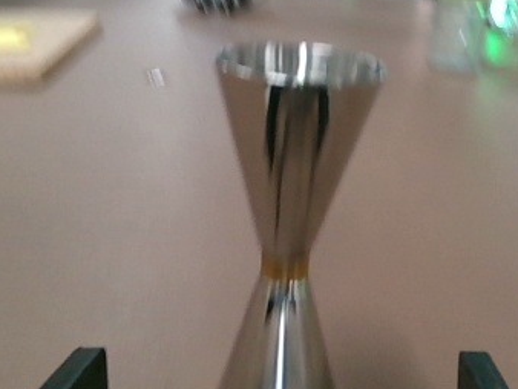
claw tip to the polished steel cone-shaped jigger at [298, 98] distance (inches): 2.9
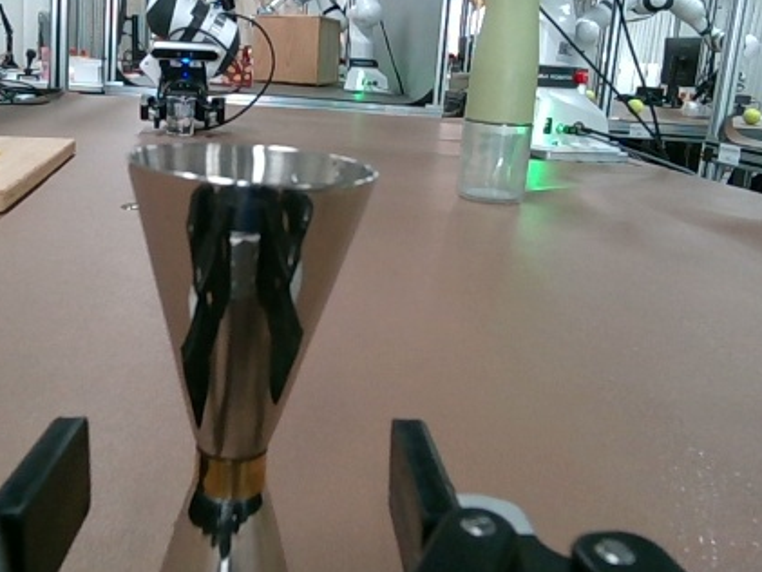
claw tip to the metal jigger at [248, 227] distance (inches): 3.0
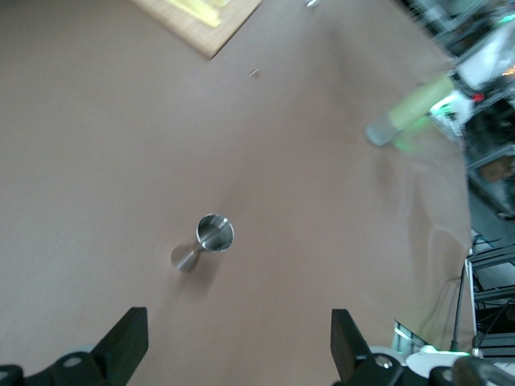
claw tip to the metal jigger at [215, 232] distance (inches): 9.4
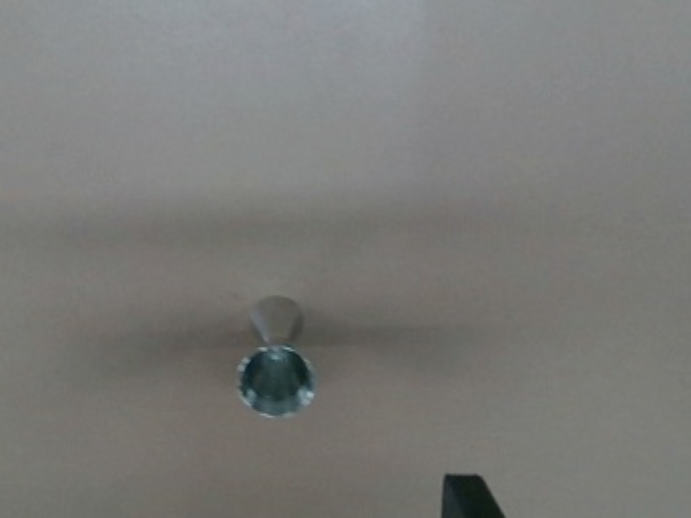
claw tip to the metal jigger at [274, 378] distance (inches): 13.3
